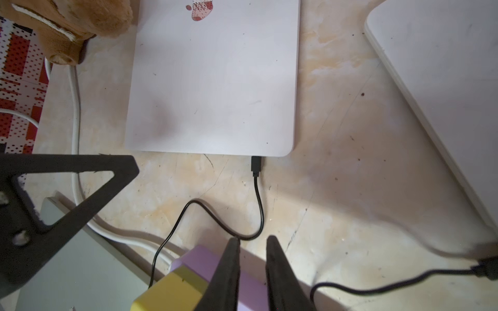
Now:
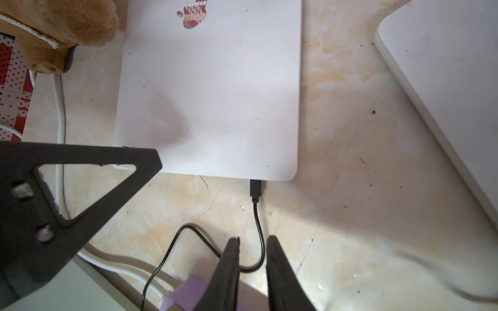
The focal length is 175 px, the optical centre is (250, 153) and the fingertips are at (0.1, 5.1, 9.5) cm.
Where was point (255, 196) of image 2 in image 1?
[256, 171]
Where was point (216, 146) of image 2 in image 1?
[220, 127]
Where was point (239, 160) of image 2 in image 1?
[241, 138]
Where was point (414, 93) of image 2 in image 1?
[397, 76]
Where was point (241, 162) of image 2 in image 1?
[243, 140]
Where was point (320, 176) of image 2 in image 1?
[314, 152]
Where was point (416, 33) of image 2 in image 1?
[399, 23]
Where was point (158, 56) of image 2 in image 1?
[167, 47]
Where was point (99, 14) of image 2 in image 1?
[116, 8]
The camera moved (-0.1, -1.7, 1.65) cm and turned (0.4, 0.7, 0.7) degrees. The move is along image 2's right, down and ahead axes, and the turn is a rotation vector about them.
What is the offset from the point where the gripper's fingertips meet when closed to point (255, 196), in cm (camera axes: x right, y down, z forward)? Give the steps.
Same point in image 1: (256, 171)
Lens distortion: small, but non-square pixels can throw off triangulation
Depth by eye ≈ 14.5 cm
Right of the camera ≈ 0.5 cm
Down from the camera ≈ 3.3 cm
Offset = (right, down, depth) - fingertips = (0.5, 3.3, 14.5) - (0.1, 5.1, 9.5) = (0.4, -1.8, 5.0) cm
Between the fingers? no
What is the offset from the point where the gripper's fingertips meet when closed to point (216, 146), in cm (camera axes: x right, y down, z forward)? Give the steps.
Same point in image 1: (220, 127)
Lens distortion: small
Corrected for the turn = (220, 127) rotated by (-0.4, -0.7, -0.7) degrees = (218, 129)
Parallax in y = 129 - 146 = -17 px
Pixels from centre = 129 - 153 = -24 px
Depth = (focal length · move down - pixels from centre · move ahead) / parallax = (175 · (-1.7) - (-24) · 1.65) / (-17) = (-297.5 - (-39.6)) / (-17) = -257.9 / (-17) = 15.2 cm
Right of the camera = (x - centre x) · depth / focal length = (216 - 250) · 15.2 / 175 = -3.0 cm
Down from the camera = (y - centre y) · depth / focal length = (146 - 153) · 15.2 / 175 = -0.6 cm
Offset = (right, down, depth) - fingertips = (-3.0, -0.6, 15.2) - (0.1, 5.1, 9.5) = (-3.1, -5.7, 5.7) cm
Between the fingers? no
